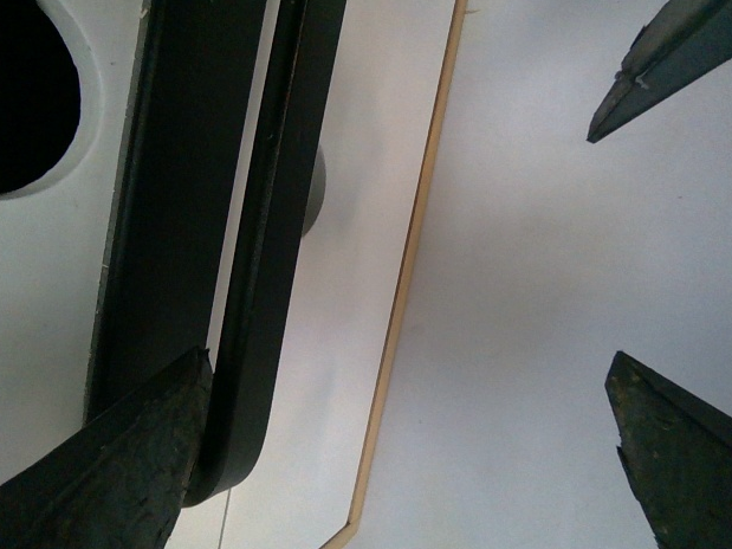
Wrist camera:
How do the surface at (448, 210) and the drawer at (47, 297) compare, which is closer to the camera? It looks like the drawer at (47, 297) is nearer.
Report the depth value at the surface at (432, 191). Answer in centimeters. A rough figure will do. Approximately 26 cm.
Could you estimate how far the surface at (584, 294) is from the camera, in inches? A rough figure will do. Estimated at 9 in.
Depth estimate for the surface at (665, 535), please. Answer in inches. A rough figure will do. Depth: 3 in.
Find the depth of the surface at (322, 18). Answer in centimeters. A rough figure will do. I'd estimate 9 cm.
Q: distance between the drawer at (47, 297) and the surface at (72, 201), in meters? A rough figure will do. Best guess: 0.02 m.
